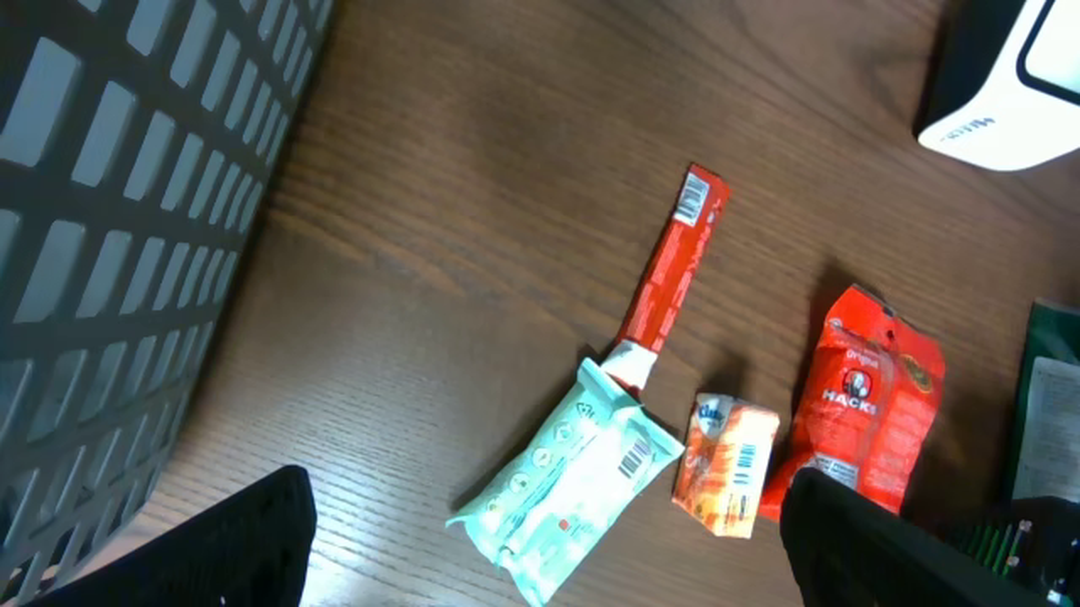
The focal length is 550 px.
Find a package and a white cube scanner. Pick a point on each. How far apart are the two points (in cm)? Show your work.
Package: at (871, 393), depth ≈ 33.2 cm
White cube scanner: at (1003, 102), depth ≈ 33.1 cm
Offset across the image ≈ 19.6 cm
Depth offset = 33.2 − 33.1 = 0.1 cm
Distance = √(offset across the image² + depth offset²) = √(19.6² + 0.1²) = 19.6 cm
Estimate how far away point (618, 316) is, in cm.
35.1
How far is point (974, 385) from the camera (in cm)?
39.3
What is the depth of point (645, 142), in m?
0.354
